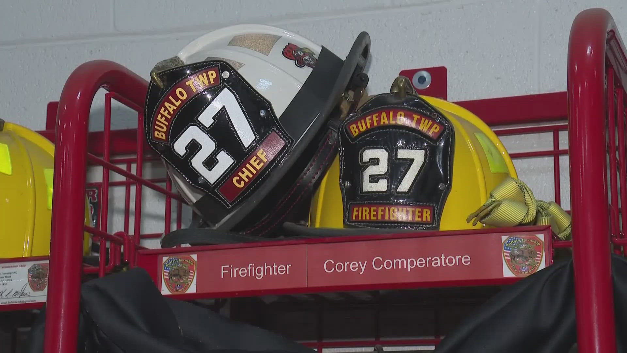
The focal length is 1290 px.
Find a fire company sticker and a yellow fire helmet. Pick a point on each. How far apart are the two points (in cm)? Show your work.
Fire company sticker: at (522, 255), depth ≈ 131.3 cm
Yellow fire helmet: at (409, 167), depth ≈ 141.5 cm
Difference across the image ≈ 14.1 cm
Depth difference = 141.5 - 131.3 = 10.2 cm
Distance = √(difference across the image² + depth difference²) = √(14.1² + 10.2²) = 17.4 cm
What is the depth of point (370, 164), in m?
1.431
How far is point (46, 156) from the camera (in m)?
1.672
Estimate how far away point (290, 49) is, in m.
1.558
